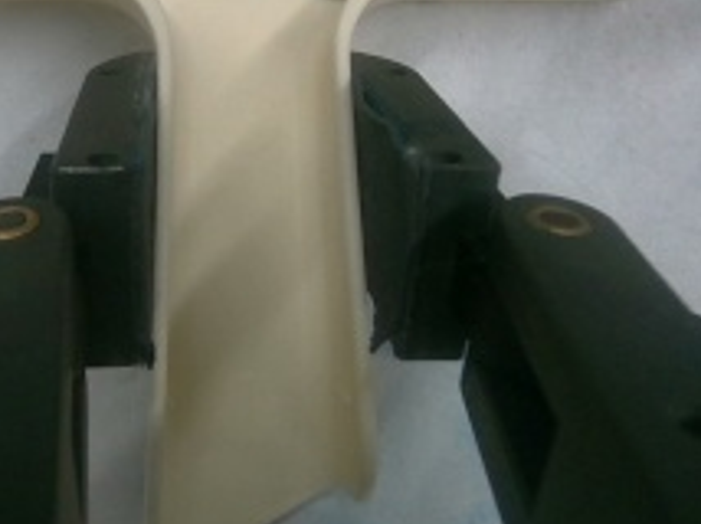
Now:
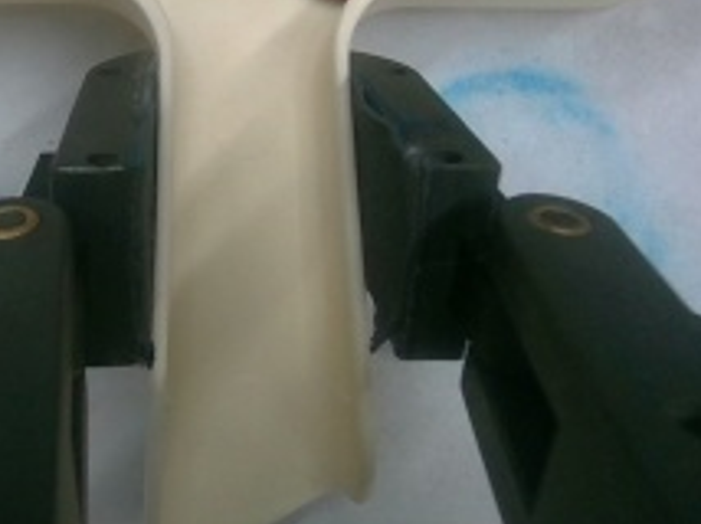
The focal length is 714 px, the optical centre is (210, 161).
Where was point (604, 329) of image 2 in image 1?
on the gripper
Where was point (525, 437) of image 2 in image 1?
on the gripper
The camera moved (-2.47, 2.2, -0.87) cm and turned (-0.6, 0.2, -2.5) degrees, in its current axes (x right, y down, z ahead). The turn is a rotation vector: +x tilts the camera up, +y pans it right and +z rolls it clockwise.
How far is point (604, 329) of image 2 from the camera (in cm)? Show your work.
Match in image 1: it moves with the camera, so can't triangulate
Estimated depth ≈ 5.2 cm
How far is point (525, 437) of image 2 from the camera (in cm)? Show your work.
Match in image 1: it moves with the camera, so can't triangulate
Estimated depth ≈ 6.0 cm
